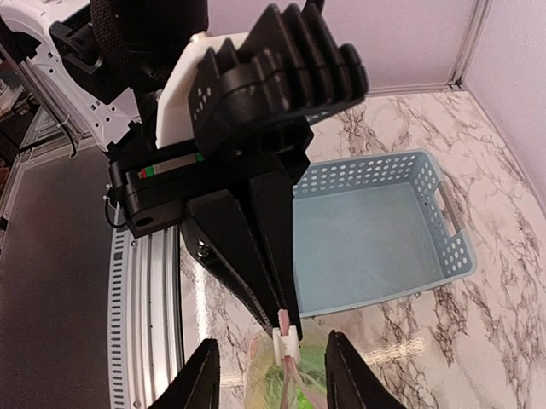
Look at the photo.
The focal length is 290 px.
Input: How far off is the spot at <174, 128> from whoever took this picture, in cm? Roughly is fine. Number only.
Output: 11
Input: closer one? the spot at <483, 198> / the spot at <447, 344>
Output: spot at <447, 344>
Input: Which has the larger distance to the camera, the spot at <455, 348> or the spot at <162, 249>?
Output: spot at <162, 249>
Input: Would you say the spot at <361, 281> lies more than 22 cm from where the camera is?
Output: yes
